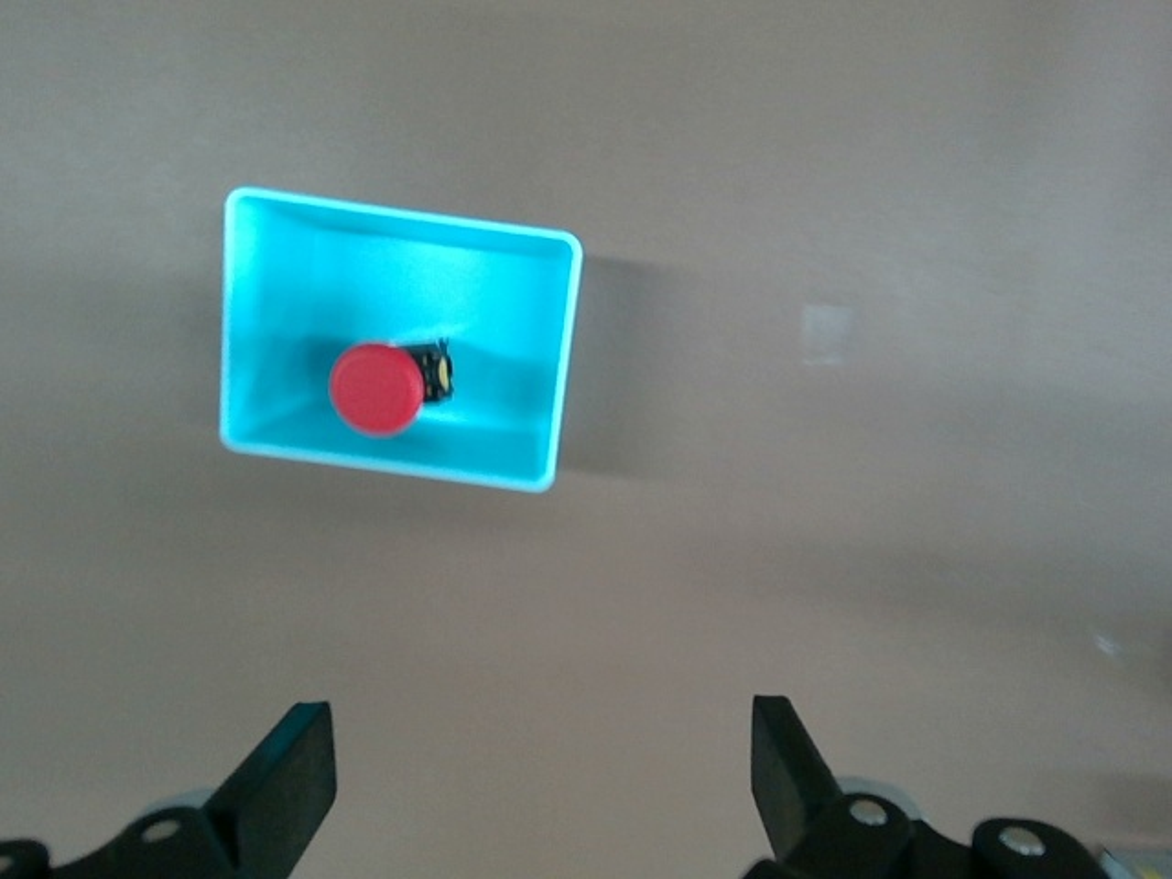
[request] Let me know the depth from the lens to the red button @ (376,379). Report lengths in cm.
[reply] It's about 28.8 centimeters away.
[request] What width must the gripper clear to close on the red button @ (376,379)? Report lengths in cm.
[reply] About 3.8 centimeters, judging by the image.
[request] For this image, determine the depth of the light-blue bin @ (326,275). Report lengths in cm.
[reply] 35.4 centimeters.
